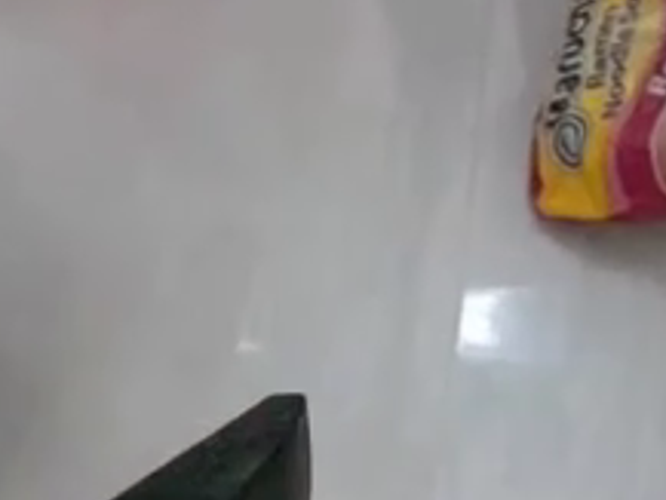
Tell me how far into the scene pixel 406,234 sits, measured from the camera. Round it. about 37 cm
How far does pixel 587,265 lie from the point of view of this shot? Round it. about 34 cm
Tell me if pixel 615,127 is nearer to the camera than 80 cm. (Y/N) Y
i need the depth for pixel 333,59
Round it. about 43 cm
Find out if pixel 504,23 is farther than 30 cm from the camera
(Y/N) Y
